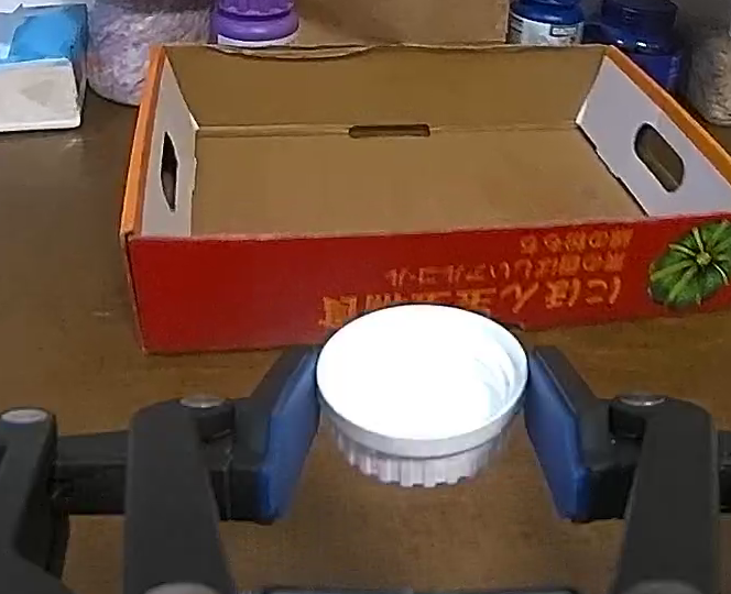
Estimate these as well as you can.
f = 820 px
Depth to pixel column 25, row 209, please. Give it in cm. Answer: 48.1
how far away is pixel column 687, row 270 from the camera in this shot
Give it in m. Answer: 0.407
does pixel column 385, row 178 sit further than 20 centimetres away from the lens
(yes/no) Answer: Yes
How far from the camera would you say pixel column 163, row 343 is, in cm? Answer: 38.6
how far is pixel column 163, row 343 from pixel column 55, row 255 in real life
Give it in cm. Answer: 11.1
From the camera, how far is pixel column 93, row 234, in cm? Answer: 46.6
